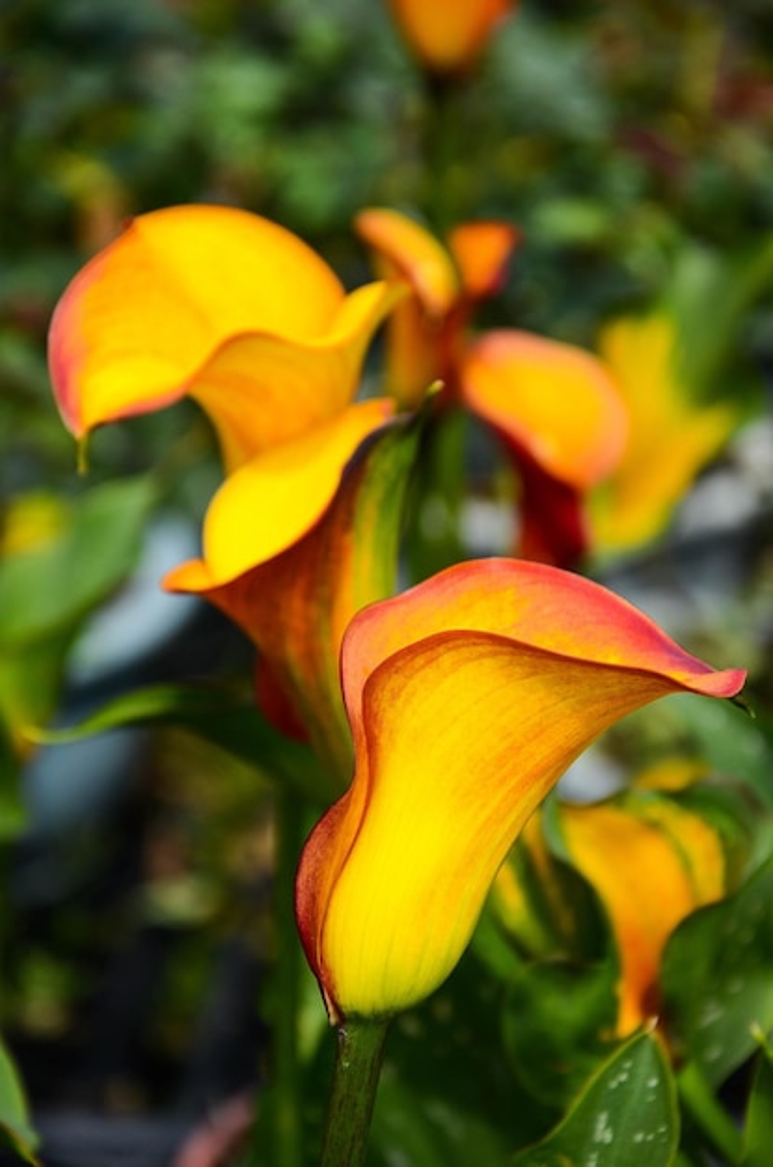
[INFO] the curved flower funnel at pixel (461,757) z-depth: 14.9 inches
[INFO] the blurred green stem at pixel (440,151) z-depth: 25.7 inches
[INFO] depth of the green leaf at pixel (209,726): 19.1 inches
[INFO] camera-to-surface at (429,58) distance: 25.2 inches
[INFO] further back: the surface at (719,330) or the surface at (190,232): the surface at (719,330)
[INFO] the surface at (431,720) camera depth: 14.8 inches
